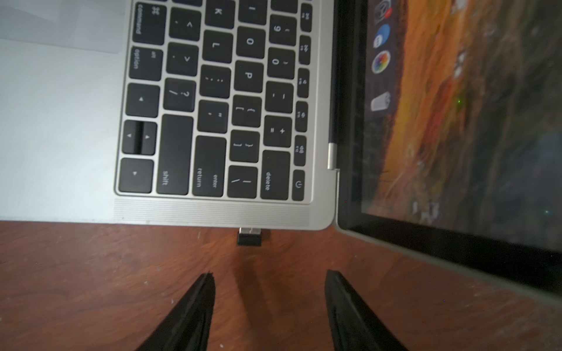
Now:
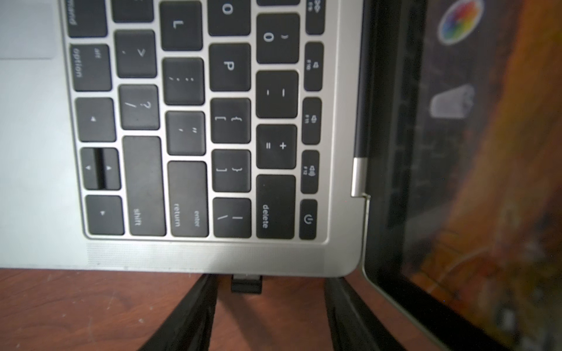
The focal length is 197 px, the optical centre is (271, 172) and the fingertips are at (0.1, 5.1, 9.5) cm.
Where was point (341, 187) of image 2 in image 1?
[320, 162]
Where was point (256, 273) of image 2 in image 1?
[258, 227]
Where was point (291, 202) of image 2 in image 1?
[287, 171]
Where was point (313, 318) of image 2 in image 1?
[299, 274]
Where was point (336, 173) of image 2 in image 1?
[317, 152]
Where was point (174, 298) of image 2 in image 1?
[182, 259]
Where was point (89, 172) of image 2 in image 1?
[129, 139]
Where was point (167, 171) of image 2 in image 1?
[195, 143]
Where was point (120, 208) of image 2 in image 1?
[151, 170]
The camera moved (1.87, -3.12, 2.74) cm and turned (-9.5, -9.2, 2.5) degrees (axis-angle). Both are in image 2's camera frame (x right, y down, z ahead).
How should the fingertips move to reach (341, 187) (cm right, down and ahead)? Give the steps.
In image 1: (320, 162)
Lens distortion: small
Corrected for the turn = (320, 162) rotated by (9.5, 9.2, -2.5) degrees = (356, 124)
Shift in y = 124 - 187 = -63 px
Pixels from centre = 124 - 172 = -48 px
Depth = (focal length * move down - pixels from centre * move ahead) / shift = (197 * (-3.12) - (-48) * 2.74) / (-63) = (-614.64 - (-131.52)) / (-63) = -483.12 / (-63) = 7.7 cm
Right of the camera = (x - centre x) * depth / focal length = (341 - 271) * 7.7 / 197 = 2.7 cm
Down from the camera = (y - centre y) * depth / focal length = (187 - 172) * 7.7 / 197 = 0.6 cm
Offset = (right, down, depth) - fingertips = (2.7, 0.6, 7.7) - (0.1, 5.1, 9.5) = (2.6, -4.5, -1.8) cm
Between the fingers? no
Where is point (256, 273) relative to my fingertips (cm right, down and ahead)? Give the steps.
In image 1: (258, 227)
Lens distortion: small
Corrected for the turn = (258, 227) rotated by (9.5, 9.2, -2.5) degrees = (291, 193)
Shift in y = 193 - 273 = -80 px
Pixels from centre = 193 - 172 = 21 px
Depth = (focal length * move down - pixels from centre * move ahead) / shift = (197 * (-3.12) - 21 * 2.74) / (-80) = (-614.64 - 57.54) / (-80) = -672.18 / (-80) = 8.4 cm
Right of the camera: about -0.6 cm
Down from the camera: about 4.0 cm
Offset = (right, down, depth) - fingertips = (-0.6, 4.0, 8.4) - (0.1, 5.1, 9.5) = (-0.7, -1.1, -1.1) cm
Between the fingers? maybe
